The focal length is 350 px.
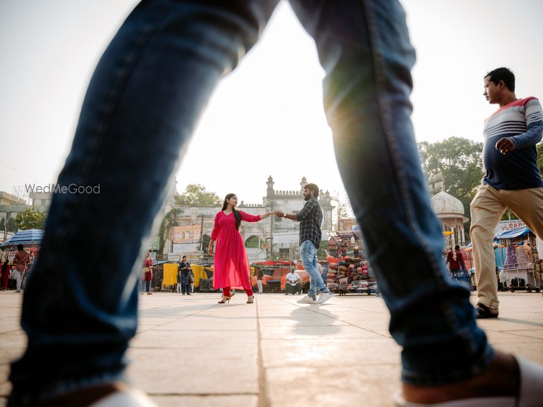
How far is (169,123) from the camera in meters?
0.64

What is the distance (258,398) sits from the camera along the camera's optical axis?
2.82 feet

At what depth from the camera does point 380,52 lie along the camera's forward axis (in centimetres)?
77

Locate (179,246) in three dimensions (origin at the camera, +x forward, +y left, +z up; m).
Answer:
(40.12, 10.34, -4.81)

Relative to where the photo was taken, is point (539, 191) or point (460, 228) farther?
point (460, 228)

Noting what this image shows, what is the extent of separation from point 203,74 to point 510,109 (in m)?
3.62

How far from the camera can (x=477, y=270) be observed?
10.6 ft

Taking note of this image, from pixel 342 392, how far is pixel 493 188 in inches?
121

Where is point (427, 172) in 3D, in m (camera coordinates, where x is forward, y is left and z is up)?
(48.21, -21.54, 4.28)

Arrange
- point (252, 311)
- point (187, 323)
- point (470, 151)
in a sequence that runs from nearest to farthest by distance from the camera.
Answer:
1. point (187, 323)
2. point (252, 311)
3. point (470, 151)

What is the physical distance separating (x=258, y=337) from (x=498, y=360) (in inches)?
60.1

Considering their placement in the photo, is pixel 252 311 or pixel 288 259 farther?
pixel 288 259

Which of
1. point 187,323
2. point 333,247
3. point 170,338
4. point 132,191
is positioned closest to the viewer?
point 132,191

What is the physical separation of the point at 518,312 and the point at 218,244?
454 centimetres

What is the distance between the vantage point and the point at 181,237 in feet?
133

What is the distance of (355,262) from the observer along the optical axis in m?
11.8

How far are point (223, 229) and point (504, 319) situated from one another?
461 centimetres

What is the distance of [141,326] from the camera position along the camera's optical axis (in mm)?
2529

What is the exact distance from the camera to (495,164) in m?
3.22

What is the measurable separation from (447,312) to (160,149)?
0.59m

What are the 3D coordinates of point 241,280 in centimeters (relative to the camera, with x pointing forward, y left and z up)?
(651, 55, -141)

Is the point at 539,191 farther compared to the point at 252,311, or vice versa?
the point at 252,311

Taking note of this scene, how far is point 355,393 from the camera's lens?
88 centimetres
